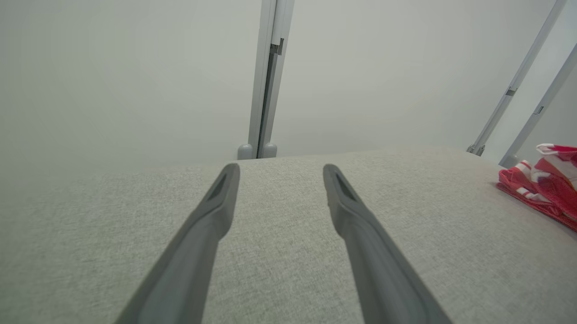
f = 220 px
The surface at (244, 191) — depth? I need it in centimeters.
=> 24.6 cm
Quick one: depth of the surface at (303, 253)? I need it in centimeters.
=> 17.9 cm
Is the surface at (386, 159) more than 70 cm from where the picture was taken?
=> nope
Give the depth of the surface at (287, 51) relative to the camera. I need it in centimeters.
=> 51.5 cm
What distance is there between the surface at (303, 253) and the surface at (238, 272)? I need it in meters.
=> 0.053 m
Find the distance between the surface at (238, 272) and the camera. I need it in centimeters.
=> 15.8 cm
